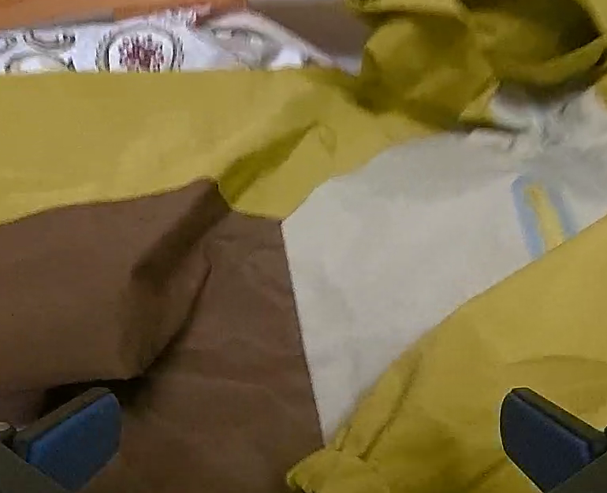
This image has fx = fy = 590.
<question>Estimate the camera's range to the point at (468,428).</question>
<answer>21.5 cm.</answer>
<question>is the camera less than 29 cm away from the point at (144,462)
Answer yes or no.</question>
<answer>Yes.</answer>
<question>Say whether the point at (573,30) is located less than 60 cm from the camera that shot this. Answer yes or no.</question>
<answer>Yes.</answer>
